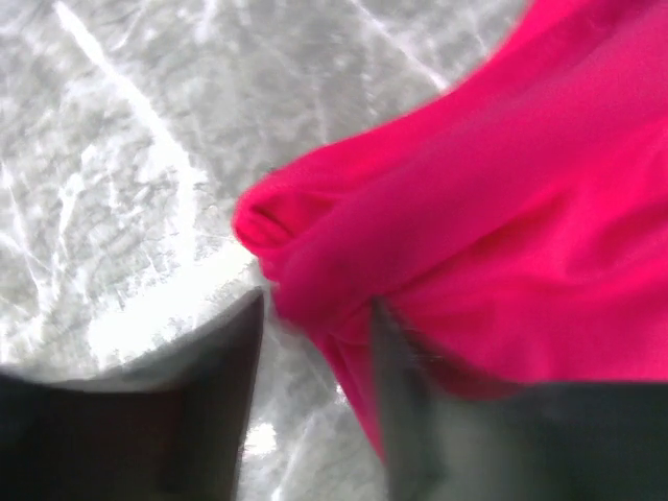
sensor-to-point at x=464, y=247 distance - 0.169 m
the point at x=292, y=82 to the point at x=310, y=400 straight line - 0.151 m
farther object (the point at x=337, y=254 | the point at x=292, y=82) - The point at x=292, y=82
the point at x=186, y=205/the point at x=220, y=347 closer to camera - The point at x=220, y=347
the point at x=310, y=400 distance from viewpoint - 0.197 m
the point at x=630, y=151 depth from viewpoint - 0.171 m
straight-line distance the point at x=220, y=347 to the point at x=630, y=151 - 0.182 m
